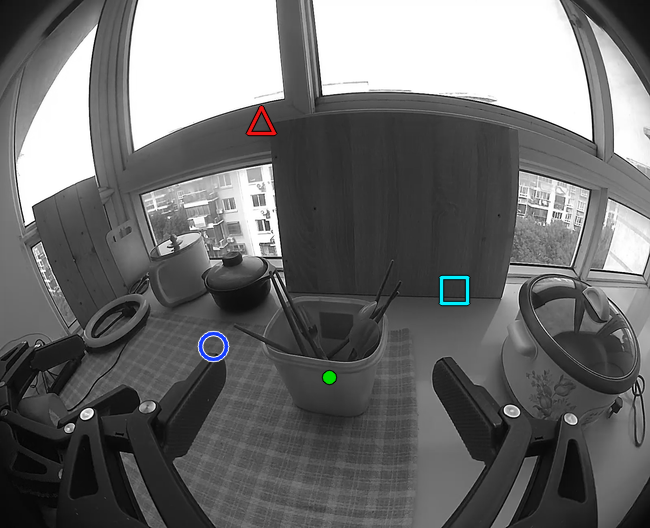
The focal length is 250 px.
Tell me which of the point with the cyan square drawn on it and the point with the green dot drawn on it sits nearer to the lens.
The point with the green dot drawn on it.

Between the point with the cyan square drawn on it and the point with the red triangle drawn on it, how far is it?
612 mm.

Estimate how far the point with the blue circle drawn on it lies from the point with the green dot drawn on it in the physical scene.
322 mm.

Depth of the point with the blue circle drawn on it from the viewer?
475 mm.

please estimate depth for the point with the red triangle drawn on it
479 mm.

